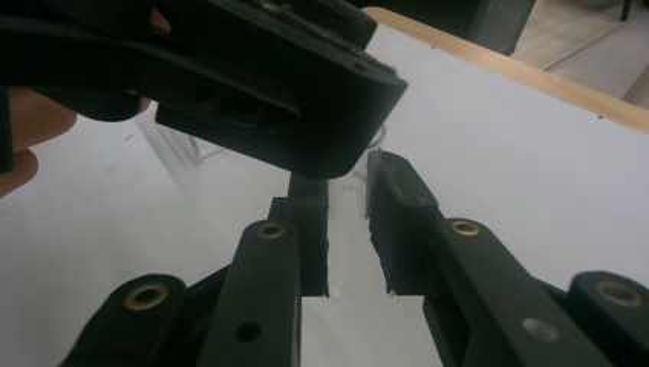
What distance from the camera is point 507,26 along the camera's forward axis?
1.594 meters

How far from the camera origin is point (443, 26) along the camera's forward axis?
135.6 cm

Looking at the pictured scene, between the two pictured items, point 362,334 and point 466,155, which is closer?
point 362,334

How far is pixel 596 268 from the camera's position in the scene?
20.8 cm

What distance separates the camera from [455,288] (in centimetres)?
6.1

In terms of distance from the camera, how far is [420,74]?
1.233 ft

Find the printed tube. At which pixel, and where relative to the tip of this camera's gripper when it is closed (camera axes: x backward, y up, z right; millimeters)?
(349, 210), offset (23, -1, -2)

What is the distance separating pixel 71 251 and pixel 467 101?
355mm

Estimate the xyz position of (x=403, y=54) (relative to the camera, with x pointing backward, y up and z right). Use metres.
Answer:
(-0.409, 0.159, 0.098)

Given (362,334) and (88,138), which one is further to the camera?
(88,138)

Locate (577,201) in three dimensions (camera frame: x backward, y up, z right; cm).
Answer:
(-24.7, -1.3, 19.0)

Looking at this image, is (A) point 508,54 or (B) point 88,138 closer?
(B) point 88,138

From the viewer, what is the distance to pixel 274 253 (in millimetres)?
65

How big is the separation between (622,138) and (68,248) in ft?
1.476

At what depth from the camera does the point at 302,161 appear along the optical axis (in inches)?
2.45

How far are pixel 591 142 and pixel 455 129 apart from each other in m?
0.120

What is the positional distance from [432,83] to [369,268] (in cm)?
24.4

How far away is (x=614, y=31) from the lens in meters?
2.317
